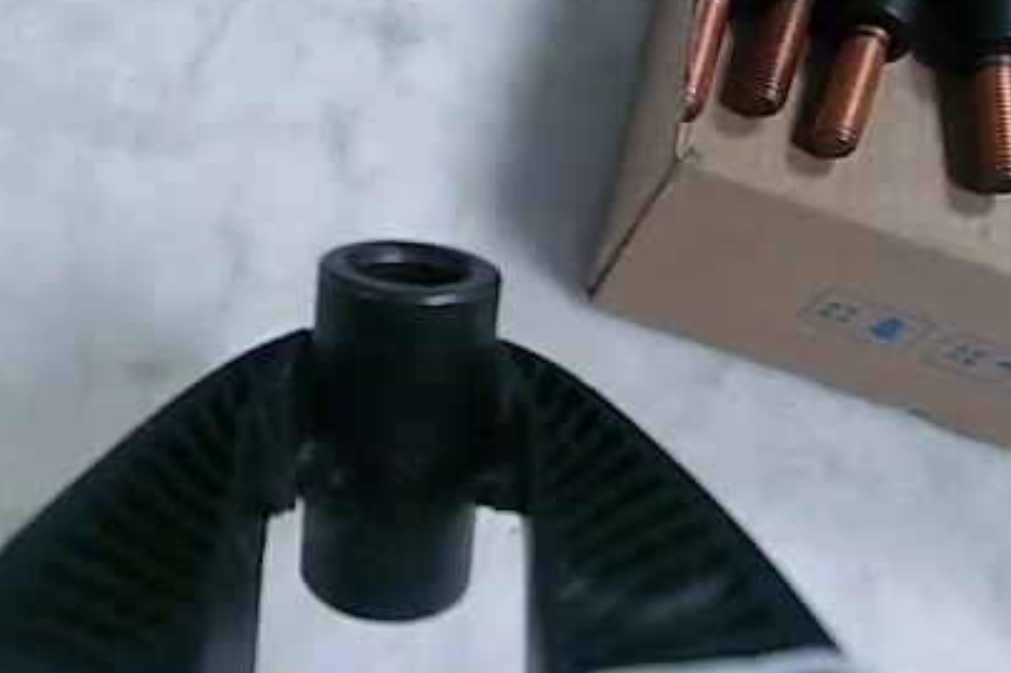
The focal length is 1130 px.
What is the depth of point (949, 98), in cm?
24.6
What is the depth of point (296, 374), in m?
0.125
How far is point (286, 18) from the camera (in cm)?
23.8
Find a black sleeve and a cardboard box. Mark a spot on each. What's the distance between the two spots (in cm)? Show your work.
Black sleeve: at (391, 466), depth ≈ 12.2 cm
Cardboard box: at (934, 328), depth ≈ 18.5 cm
Gap in the image plane ≈ 8.6 cm
Depth gap = 18.5 - 12.2 = 6.3 cm
Distance = √(gap in the image plane² + depth gap²) = √(8.6² + 6.3²) = 10.7 cm
